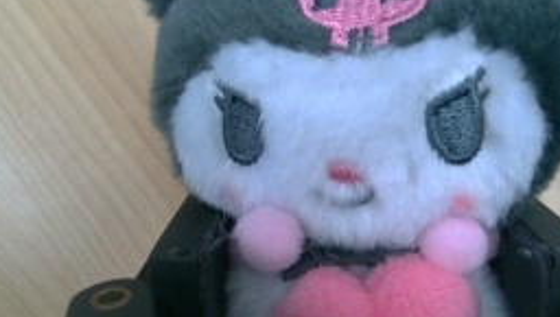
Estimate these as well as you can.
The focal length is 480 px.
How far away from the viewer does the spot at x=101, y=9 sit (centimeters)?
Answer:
26.8
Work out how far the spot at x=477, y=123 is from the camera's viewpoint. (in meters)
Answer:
0.071
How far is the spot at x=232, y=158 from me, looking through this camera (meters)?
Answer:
0.078
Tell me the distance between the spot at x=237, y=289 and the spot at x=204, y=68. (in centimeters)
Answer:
3.8
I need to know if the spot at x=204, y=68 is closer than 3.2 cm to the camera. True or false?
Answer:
False.
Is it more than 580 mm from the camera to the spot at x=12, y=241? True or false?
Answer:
False.
